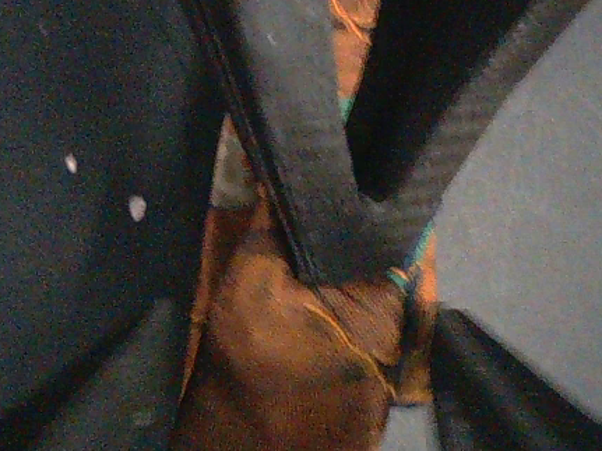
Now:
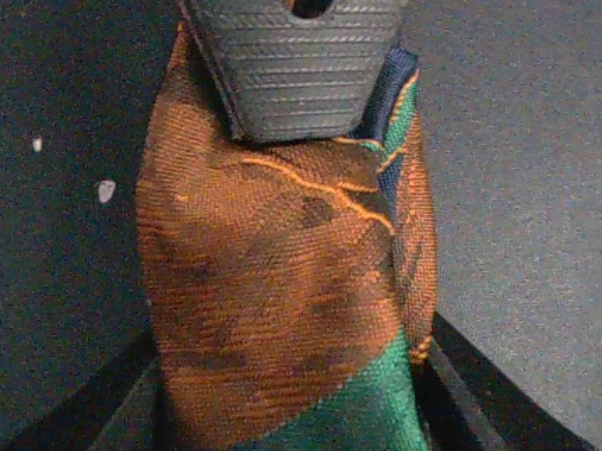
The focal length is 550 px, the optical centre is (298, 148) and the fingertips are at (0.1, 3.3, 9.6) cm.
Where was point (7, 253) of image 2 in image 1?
[55, 266]
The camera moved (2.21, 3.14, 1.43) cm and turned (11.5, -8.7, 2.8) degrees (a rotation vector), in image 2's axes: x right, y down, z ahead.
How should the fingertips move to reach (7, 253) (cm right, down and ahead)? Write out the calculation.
Match in image 1: (55, 266)
Lens distortion: small
Without the rotation = (55, 266) rotated by (-11.5, 8.7, -2.8) degrees = (146, 389)
Parallax in x = 146 - 7 = 139 px
Pixels from centre = 146 - 298 = -152 px
Depth = (focal length * move right - pixels from centre * move ahead) / parallax = (550 * 2.21 - (-152) * 1.43) / 139 = (1215.5 - (-217.36)) / 139 = 1432.86 / 139 = 10.3 cm
Right of the camera = (x - centre x) * depth / focal length = (7 - 298) * 10.3 / 550 = -5.4 cm
Down from the camera = (y - centre y) * depth / focal length = (253 - 148) * 10.3 / 550 = 2.0 cm
Offset = (right, down, depth) - fingertips = (-5.4, 2.0, 10.3) - (0.1, 3.3, 9.6) = (-5.5, -1.3, 0.7) cm
Between the fingers? no
